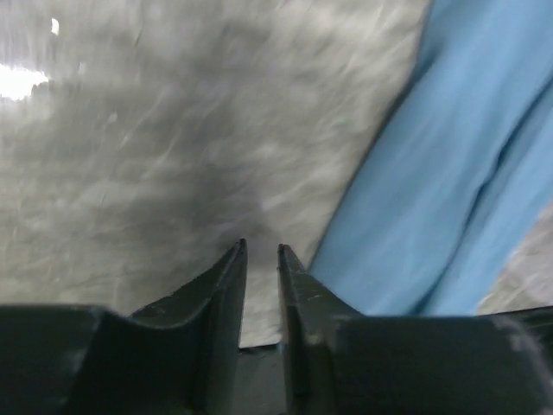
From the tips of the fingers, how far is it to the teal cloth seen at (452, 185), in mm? 109 millimeters.
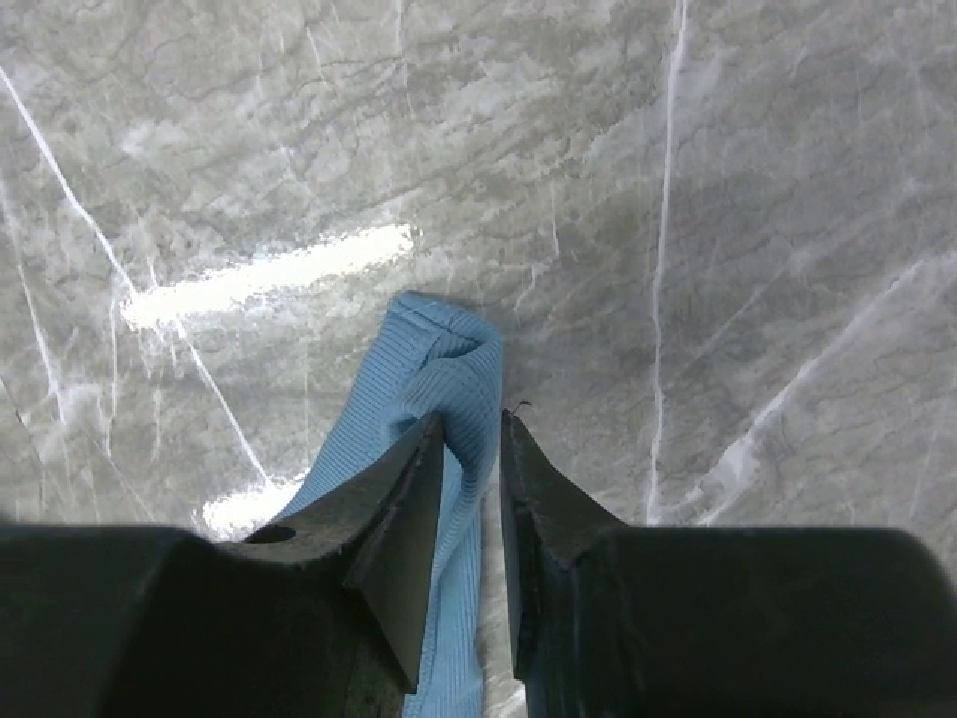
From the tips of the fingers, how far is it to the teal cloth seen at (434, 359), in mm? 33 millimeters.
